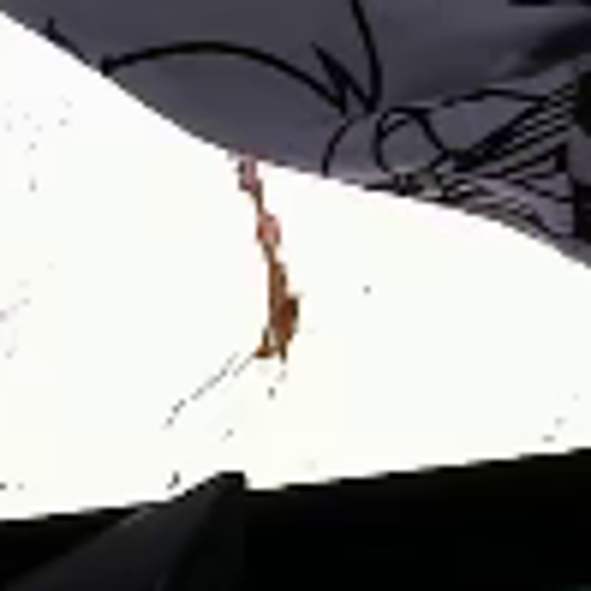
Input: How far away from the viewer does the surface at (462, 408) sit? Give it in meters. Roughly is fine.
Output: ~0.40 metres
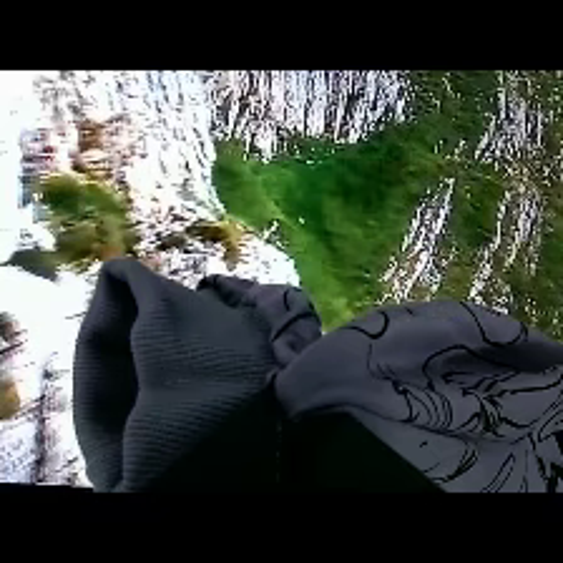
Input: How far away from the viewer does the surface at (197, 152) sit? Give it in meters. Roughly is fine.
Output: ~0.40 metres
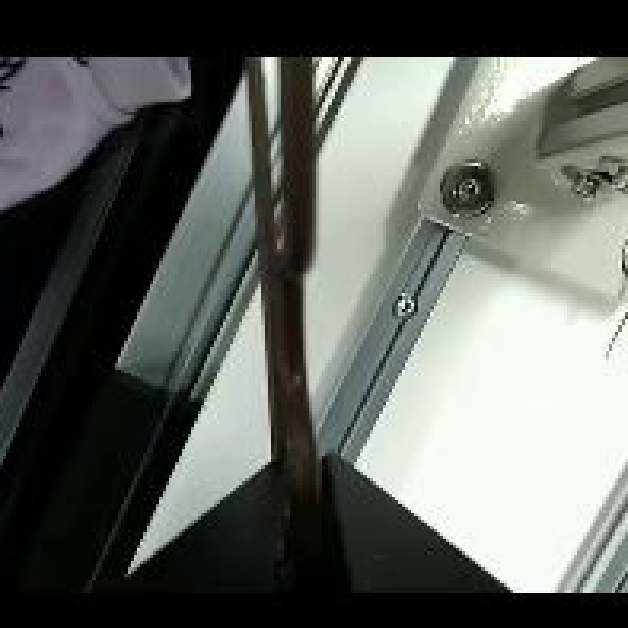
Input: How far away from the viewer does the surface at (333, 431) sit? Give it in meters. Roughly is fine.
Output: ~0.31 metres
